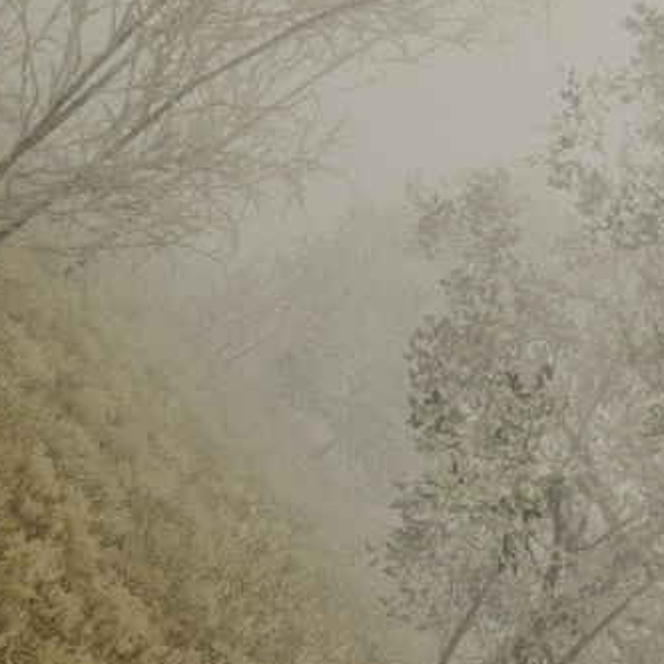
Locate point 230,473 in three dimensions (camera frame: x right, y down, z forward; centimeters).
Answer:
(-224, 293, 1471)

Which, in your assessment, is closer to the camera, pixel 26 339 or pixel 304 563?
pixel 26 339

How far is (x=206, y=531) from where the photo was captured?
33.7 ft

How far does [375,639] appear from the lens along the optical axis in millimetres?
14594

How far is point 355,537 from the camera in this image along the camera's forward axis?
22781mm

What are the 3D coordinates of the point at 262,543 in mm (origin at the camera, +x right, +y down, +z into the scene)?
(-1314, 3755, 12741)

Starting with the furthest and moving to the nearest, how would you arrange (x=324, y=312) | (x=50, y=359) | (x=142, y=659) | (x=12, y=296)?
1. (x=324, y=312)
2. (x=12, y=296)
3. (x=50, y=359)
4. (x=142, y=659)

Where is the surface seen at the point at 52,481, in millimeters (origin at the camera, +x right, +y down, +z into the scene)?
(-2905, 1474, 6975)

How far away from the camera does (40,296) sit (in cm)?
1149

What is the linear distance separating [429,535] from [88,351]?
895 centimetres

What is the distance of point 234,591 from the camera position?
28.3 feet

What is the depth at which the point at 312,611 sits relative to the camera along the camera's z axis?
11.8 m

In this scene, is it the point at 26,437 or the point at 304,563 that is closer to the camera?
the point at 26,437

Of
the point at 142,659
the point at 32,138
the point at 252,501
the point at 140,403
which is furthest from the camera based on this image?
the point at 252,501

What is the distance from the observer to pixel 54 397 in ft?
30.1

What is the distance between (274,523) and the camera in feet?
44.7

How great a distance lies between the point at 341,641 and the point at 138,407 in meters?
5.43

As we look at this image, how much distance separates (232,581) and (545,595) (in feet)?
15.7

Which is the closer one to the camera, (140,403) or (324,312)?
(140,403)

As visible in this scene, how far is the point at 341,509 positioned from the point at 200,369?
9367 mm

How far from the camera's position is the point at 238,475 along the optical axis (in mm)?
15156

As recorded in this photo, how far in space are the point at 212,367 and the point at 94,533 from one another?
54.2ft

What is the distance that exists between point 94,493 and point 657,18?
10064mm
